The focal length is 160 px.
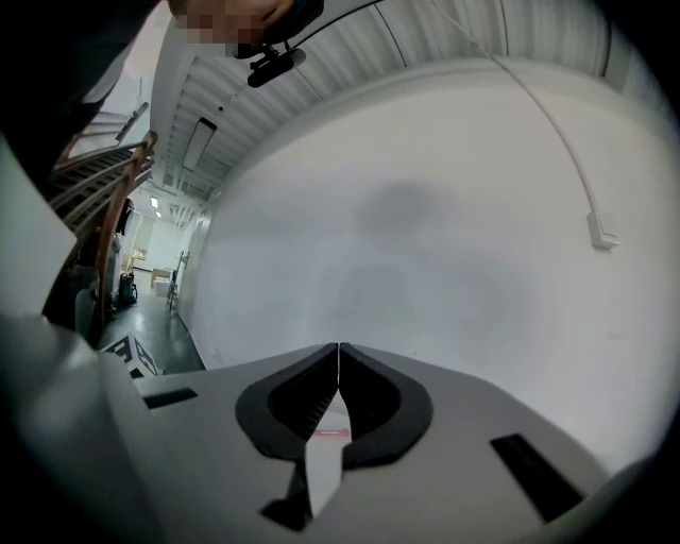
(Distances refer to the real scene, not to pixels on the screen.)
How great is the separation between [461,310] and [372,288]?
24.0cm

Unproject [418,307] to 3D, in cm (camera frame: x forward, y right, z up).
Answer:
(38.0, 19.1, -10.1)

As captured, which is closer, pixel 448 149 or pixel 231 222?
pixel 448 149

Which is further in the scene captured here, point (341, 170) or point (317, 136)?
point (317, 136)

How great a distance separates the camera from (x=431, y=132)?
1.431 ft

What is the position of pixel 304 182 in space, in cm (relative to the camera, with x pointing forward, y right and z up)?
(75.2, -19.3, 43.4)

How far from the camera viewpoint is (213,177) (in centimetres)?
204.5

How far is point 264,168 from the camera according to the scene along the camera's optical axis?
3.718 feet

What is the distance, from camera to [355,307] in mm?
472

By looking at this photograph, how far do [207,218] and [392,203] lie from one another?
8.553 feet

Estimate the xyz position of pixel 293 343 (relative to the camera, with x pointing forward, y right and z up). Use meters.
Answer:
(0.572, -0.187, -0.292)

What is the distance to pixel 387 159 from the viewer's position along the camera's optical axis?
51.6 centimetres

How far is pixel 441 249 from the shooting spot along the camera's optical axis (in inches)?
14.76

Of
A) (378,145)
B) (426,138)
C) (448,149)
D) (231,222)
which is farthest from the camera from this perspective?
(231,222)

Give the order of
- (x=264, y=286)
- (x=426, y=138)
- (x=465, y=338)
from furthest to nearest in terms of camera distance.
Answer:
(x=264, y=286) > (x=426, y=138) > (x=465, y=338)

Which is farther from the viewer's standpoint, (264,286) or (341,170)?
(264,286)

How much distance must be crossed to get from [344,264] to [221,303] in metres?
1.07

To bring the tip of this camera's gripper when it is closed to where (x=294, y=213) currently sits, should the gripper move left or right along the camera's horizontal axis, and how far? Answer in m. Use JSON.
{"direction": "left", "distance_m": 0.220}

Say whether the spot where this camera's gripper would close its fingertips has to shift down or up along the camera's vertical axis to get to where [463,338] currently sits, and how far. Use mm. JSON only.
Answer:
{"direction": "down", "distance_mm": 112}

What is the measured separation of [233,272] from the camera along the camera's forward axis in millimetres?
989

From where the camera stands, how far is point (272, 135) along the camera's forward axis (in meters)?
1.32

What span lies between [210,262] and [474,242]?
1943 millimetres

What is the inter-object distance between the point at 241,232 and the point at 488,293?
52.65 inches

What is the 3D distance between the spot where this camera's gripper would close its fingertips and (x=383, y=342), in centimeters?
35.5

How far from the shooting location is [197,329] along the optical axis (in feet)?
4.41

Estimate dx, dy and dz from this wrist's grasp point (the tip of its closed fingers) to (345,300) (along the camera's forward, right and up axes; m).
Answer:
(0.388, 0.018, -0.048)

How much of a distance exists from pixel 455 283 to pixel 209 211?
113.10 inches
